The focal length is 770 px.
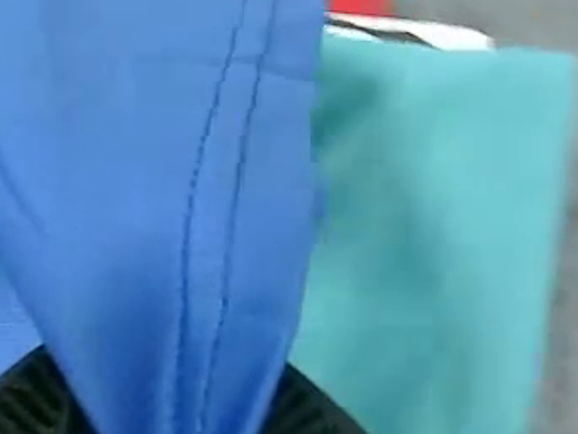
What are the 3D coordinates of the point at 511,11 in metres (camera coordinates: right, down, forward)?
(0.082, -0.077, 0.300)

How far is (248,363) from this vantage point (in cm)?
10.6

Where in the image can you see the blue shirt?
[14,144]

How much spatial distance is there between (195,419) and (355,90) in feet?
0.409

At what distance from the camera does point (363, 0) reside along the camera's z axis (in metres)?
0.262

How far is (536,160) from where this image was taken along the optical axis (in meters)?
0.218

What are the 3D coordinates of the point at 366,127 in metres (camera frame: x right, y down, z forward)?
(0.021, -0.024, 0.209)

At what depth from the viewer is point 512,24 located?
11.82 inches

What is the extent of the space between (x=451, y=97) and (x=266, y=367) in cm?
12.8

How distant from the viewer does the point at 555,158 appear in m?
0.220

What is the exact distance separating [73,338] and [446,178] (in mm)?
132

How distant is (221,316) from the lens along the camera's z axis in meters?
0.106

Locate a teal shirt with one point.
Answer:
(436, 226)

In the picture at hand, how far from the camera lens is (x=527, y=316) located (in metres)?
0.218

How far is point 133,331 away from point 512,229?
138 mm

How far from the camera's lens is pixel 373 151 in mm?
208
